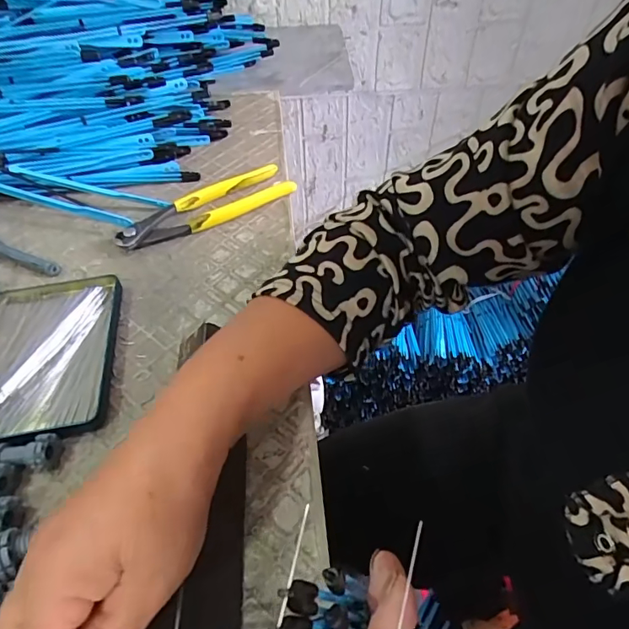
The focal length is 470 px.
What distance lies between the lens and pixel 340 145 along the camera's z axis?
0.858m

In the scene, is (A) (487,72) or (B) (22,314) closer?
(B) (22,314)

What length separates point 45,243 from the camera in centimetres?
42.5

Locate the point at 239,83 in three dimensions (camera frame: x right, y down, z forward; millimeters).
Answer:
(-95, -293, 591)

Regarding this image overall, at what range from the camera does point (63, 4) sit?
47.4 centimetres

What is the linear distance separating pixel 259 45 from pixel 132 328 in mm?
440

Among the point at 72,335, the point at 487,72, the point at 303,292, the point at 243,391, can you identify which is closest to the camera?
the point at 243,391

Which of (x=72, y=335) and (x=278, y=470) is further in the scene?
(x=72, y=335)

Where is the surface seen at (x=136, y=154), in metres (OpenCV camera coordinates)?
(-0.170, -0.153, 0.450)

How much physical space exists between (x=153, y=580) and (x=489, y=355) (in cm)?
79.9

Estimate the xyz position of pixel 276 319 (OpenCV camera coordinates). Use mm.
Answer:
(-21, 2, 264)

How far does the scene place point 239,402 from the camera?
23.3 centimetres

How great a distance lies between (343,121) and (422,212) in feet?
1.977

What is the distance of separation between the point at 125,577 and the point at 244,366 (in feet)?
0.324

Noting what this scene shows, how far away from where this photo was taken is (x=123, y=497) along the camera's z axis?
0.200 metres

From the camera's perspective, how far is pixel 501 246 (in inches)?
10.40

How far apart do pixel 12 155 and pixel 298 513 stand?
0.403 meters

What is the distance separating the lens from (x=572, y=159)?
0.719 ft

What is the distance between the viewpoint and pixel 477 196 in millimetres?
257

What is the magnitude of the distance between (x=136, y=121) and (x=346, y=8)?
1.316 feet

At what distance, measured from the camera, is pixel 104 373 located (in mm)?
334

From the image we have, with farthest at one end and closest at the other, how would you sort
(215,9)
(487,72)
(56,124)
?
1. (487,72)
2. (215,9)
3. (56,124)
